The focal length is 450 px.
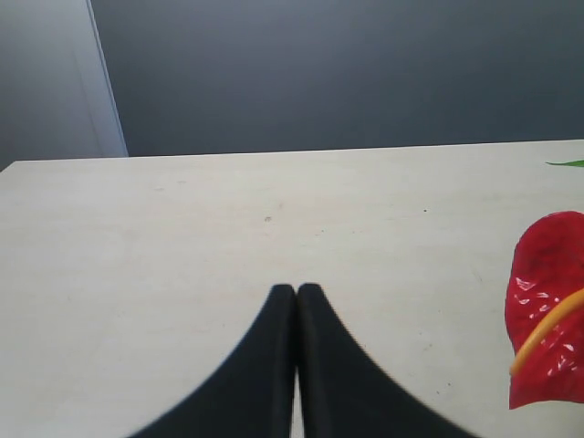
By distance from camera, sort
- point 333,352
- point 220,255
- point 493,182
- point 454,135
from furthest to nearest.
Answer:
1. point 454,135
2. point 493,182
3. point 220,255
4. point 333,352

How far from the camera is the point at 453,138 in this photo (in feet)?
2.93

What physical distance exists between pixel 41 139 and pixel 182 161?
0.44 meters

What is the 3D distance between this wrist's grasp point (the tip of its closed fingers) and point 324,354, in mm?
38

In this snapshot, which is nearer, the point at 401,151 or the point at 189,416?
the point at 189,416

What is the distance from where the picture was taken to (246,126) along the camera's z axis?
2.931ft

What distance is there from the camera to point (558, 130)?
2.876 ft

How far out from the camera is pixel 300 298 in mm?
105

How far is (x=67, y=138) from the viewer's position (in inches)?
36.67

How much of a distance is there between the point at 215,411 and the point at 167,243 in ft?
1.46

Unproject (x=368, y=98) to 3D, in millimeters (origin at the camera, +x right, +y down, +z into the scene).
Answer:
(148, -191, 854)

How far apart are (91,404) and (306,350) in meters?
0.29

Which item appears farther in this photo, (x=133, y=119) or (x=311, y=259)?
(x=133, y=119)

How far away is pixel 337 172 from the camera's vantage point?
2.069 ft

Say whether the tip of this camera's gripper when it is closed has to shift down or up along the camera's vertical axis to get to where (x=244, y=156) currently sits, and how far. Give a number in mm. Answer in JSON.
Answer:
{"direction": "up", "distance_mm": 97}

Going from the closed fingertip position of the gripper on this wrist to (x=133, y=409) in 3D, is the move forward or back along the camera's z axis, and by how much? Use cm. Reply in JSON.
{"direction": "forward", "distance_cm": 19.4}

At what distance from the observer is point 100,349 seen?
0.36 m

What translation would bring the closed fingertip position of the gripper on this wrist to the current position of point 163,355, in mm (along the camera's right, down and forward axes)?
(-101, 91, 234)

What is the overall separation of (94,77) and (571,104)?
90.4cm

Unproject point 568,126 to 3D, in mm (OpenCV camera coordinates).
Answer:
(534, -139, 869)

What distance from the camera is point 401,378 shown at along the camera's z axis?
0.33m

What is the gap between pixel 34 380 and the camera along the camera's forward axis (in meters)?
0.34

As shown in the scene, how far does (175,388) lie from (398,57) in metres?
0.68

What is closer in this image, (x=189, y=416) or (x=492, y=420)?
(x=189, y=416)

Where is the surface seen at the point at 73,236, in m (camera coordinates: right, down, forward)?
(-0.242, 0.042, 0.506)

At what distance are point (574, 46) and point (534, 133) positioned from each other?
16.8 centimetres

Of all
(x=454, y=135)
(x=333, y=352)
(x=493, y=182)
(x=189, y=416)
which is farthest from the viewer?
(x=454, y=135)
